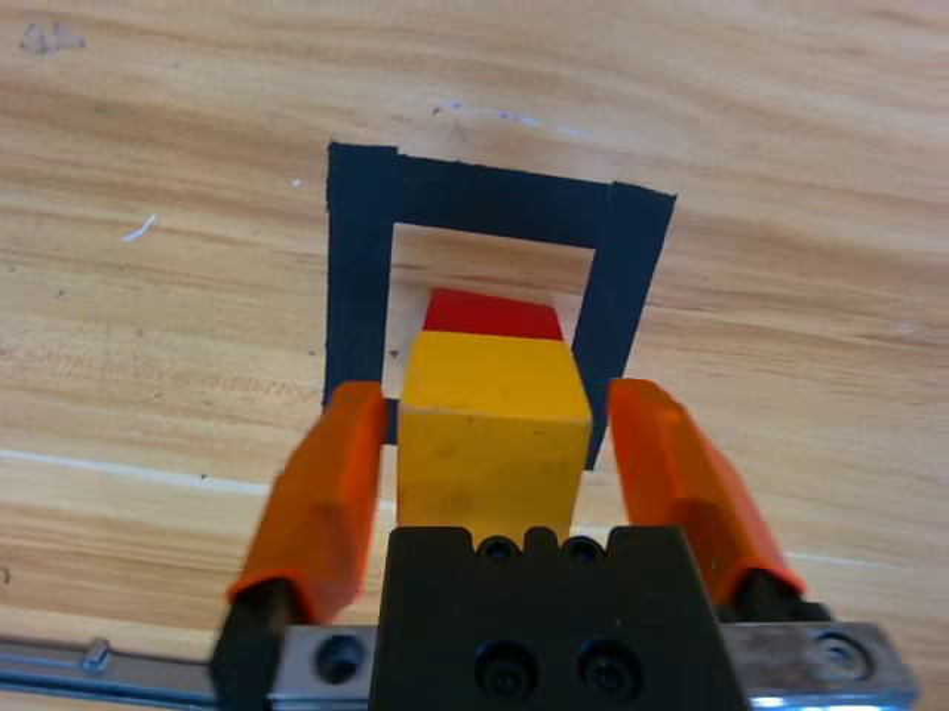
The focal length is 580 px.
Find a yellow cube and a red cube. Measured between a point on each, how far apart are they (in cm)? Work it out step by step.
Yellow cube: pixel (487, 430), depth ≈ 11.6 cm
Red cube: pixel (493, 316), depth ≈ 17.8 cm
Gap across the image ≈ 2.8 cm
Depth gap = 17.8 − 11.6 = 6.2 cm
Distance = √(gap across the image² + depth gap²) = √(2.8² + 6.2²) = 6.8 cm
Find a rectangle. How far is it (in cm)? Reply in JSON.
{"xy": [359, 268], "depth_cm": 18.4}
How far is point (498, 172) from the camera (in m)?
0.17
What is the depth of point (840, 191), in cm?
16.9
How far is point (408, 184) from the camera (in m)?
0.17
